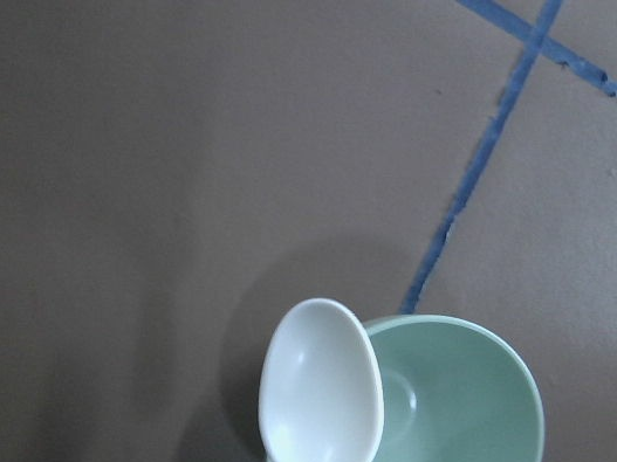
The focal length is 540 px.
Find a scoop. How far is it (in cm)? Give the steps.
Pixel: (320, 411)
Edge pixels: (260, 429), (382, 429)
Size in the image = 382 − 260 = 122 px
True size ≈ 3.5 cm
Depth = focal length × true size / size in the image = 540 × 3.5 / 122 = 15.5 cm
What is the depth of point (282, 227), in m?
0.275
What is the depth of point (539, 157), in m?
0.300
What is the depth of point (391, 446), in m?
0.296
